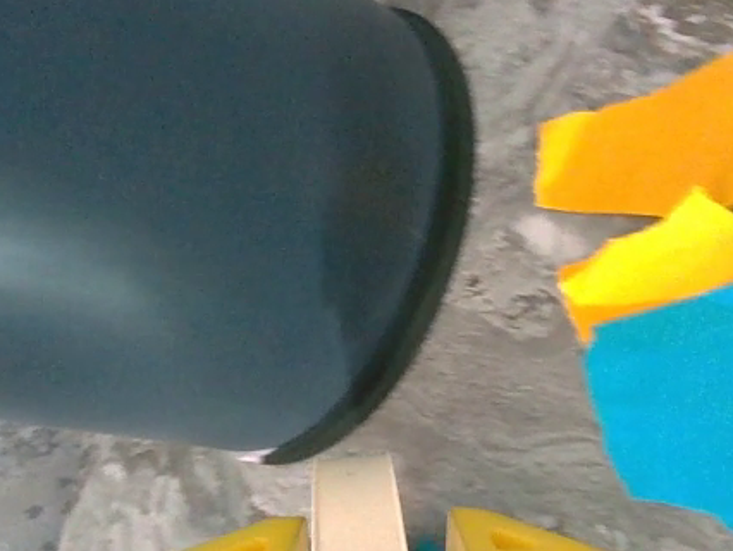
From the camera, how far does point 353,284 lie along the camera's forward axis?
0.239m

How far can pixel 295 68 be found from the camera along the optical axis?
0.735ft

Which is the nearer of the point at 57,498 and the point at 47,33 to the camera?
the point at 47,33

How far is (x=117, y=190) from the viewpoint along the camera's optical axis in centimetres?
19.2

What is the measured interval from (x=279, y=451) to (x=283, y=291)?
96 millimetres

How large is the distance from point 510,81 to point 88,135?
0.507 feet

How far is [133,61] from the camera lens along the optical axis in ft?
0.623

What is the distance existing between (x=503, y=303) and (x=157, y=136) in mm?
124

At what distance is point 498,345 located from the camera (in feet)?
0.752

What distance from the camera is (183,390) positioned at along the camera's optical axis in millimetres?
240

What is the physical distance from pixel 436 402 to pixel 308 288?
0.206ft

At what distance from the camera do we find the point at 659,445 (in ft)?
0.570

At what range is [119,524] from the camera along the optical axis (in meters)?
0.439

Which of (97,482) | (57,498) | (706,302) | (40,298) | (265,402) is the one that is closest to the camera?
(706,302)

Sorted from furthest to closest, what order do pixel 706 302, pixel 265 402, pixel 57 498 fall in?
pixel 57 498 → pixel 265 402 → pixel 706 302

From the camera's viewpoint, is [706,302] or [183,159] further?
[183,159]

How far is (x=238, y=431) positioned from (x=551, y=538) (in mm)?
207

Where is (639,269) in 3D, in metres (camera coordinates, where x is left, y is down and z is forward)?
(-0.075, -0.002, 0.185)

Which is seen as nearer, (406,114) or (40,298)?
(40,298)

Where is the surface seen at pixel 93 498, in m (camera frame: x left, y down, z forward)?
(0.200, 0.163, 0.487)

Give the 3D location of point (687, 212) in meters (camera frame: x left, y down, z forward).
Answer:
(-0.084, -0.016, 0.175)

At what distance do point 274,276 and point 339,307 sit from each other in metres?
0.028

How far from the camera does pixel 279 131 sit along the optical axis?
0.716ft
